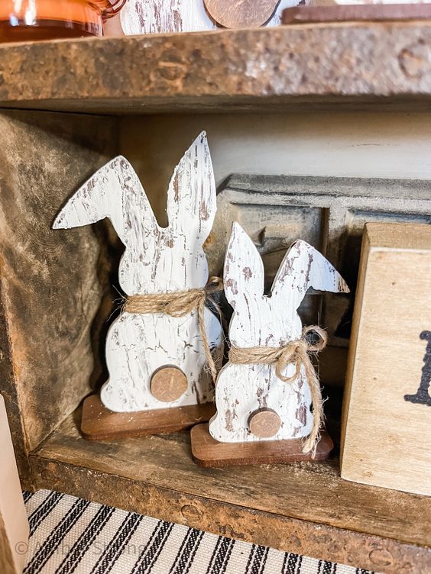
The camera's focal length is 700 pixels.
Operator: What distance is the wooden bunny figurine @ x=157, y=275 from the camera at?
Robot: Close to 39.4 centimetres.
Operator: Where along the depth axis is the wooden base of bunny @ x=252, y=451, counting from the camera?
Robot: I'd estimate 38.3 centimetres.
Operator: i need the depth for the wooden box with letter @ x=391, y=363
Robot: Estimated at 34.9 centimetres.
Operator: Please compare point x=147, y=53 and point x=361, y=149 and say which is nearer to the camera.
Robot: Looks like point x=147, y=53.
